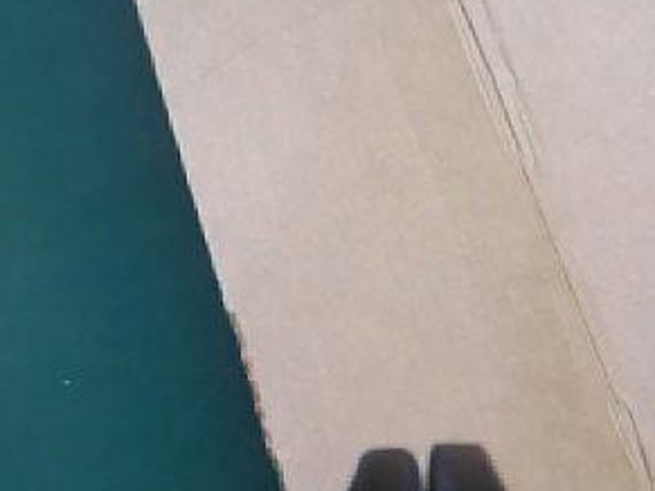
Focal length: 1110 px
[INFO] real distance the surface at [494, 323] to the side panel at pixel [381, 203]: 1.9 inches
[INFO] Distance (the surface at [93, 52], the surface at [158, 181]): 1.9 inches
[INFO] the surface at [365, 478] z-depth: 4.2 inches
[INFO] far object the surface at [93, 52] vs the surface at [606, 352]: the surface at [93, 52]
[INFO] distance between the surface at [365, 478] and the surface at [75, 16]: 11.0 inches
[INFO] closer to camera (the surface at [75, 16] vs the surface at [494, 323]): the surface at [494, 323]
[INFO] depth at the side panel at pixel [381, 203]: 12.7 inches
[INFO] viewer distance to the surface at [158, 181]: 13.2 inches
